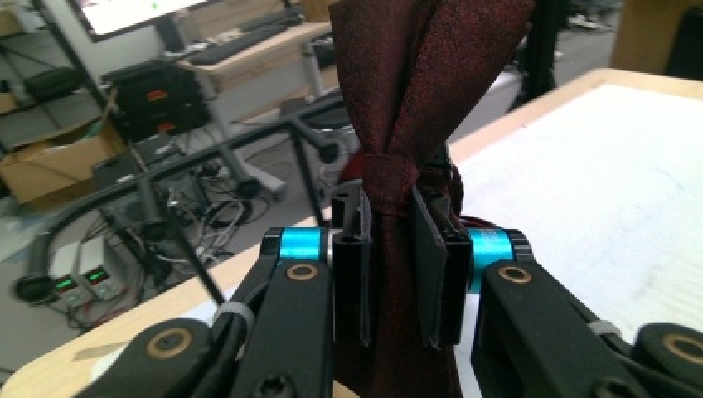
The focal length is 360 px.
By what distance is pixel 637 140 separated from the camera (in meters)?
0.450

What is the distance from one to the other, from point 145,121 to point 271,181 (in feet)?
4.258

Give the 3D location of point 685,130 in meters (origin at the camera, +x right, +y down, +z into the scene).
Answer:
(0.418, -0.086, 0.448)

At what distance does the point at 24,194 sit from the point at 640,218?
2.608 m

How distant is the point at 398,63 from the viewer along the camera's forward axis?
0.293 ft

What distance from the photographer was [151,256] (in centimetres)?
136.4

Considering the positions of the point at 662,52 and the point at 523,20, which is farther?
the point at 662,52

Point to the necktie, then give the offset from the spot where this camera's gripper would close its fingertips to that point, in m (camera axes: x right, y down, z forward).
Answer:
(415, 100), offset (0.006, -0.031, -0.026)

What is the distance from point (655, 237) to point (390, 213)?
357 mm

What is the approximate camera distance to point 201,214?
5.292ft

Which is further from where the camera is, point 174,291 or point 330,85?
point 330,85

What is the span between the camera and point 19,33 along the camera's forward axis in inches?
79.15

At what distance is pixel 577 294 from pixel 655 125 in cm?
32.2

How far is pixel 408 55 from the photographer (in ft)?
0.294

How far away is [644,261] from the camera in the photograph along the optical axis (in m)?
0.312

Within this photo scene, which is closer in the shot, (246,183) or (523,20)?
(523,20)

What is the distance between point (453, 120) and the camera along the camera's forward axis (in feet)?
0.292

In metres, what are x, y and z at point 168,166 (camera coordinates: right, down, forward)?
(-0.102, -0.018, 0.198)
